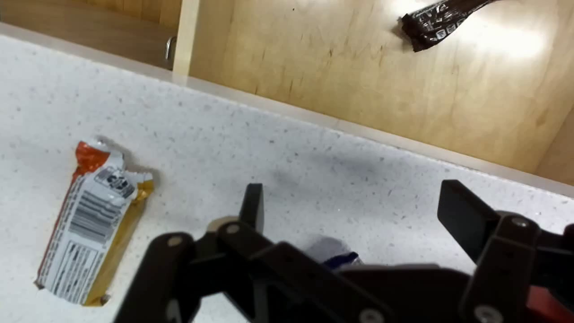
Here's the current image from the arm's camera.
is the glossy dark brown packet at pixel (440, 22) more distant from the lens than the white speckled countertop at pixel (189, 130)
Yes
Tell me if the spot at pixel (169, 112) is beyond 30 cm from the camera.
No
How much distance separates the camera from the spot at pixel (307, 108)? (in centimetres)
34.2 cm
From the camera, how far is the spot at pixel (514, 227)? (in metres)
0.108 m
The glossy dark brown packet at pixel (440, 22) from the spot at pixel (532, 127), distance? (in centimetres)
14.9 cm
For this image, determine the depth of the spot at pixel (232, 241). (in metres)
0.105 m
